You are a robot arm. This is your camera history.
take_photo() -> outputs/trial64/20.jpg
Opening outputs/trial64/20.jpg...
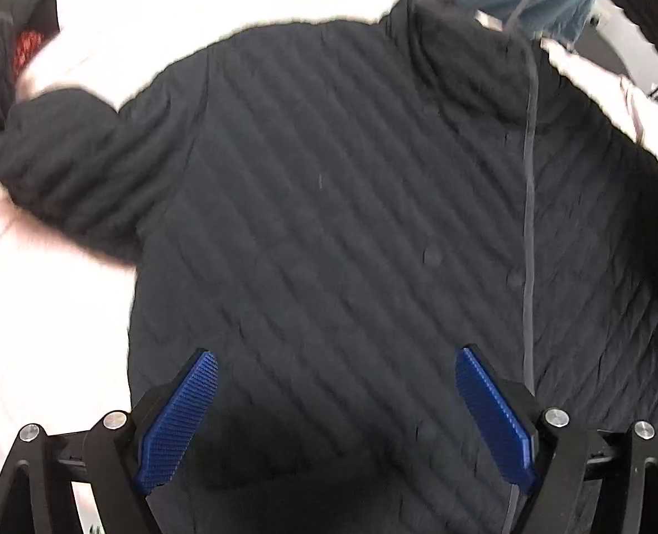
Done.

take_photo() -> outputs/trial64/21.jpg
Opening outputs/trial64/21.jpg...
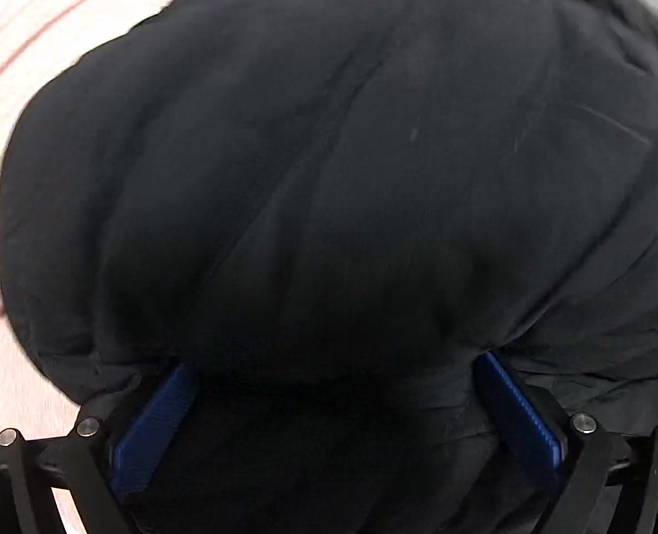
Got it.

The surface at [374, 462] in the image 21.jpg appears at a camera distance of 92 millimeters.
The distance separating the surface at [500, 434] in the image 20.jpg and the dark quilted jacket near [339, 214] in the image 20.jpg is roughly 194 millimeters.
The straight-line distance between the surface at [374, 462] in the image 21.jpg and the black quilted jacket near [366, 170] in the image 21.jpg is 85 millimeters.
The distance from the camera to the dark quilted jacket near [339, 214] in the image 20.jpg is 245 millimeters.
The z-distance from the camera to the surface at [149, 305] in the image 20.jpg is 216 millimeters.
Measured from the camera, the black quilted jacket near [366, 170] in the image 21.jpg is 84 millimeters away.
